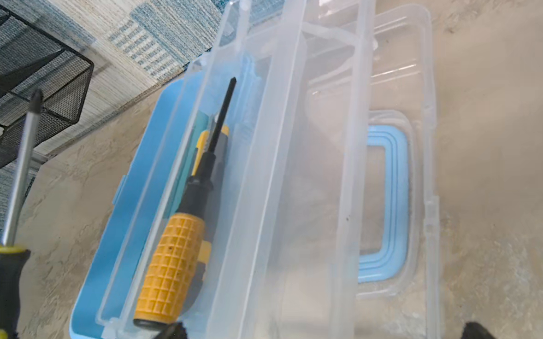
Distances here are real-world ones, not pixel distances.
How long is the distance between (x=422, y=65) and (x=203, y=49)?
42.4 cm

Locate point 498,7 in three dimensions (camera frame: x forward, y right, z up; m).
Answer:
(0.250, 0.204, 0.138)

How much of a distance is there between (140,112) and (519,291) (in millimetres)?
614

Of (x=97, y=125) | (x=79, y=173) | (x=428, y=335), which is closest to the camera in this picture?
(x=428, y=335)

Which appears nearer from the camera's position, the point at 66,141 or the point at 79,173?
the point at 79,173

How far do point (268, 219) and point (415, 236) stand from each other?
4.84 inches

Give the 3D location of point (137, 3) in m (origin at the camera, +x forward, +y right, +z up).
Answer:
(0.535, -0.205, 0.246)

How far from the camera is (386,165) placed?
0.26 metres

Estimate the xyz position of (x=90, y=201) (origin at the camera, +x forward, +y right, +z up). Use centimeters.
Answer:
(58.4, -29.6, -5.1)

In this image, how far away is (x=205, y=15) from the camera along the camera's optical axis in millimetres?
538

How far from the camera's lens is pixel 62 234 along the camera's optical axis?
1.951ft

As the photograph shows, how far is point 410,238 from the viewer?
21.9cm

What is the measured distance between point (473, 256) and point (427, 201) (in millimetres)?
48

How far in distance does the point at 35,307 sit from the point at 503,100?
66.9cm

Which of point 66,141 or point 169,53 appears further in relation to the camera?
point 66,141

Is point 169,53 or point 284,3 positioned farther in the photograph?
point 169,53

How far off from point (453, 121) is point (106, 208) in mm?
514

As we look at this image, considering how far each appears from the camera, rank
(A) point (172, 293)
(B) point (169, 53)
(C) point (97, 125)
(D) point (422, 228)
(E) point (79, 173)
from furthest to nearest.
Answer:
(C) point (97, 125), (E) point (79, 173), (B) point (169, 53), (D) point (422, 228), (A) point (172, 293)

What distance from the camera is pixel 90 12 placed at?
1.828ft

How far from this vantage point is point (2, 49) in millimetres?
623

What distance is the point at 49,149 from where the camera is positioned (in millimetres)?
816

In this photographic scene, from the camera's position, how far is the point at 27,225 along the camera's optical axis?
0.71 meters

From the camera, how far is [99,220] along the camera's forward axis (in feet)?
1.76
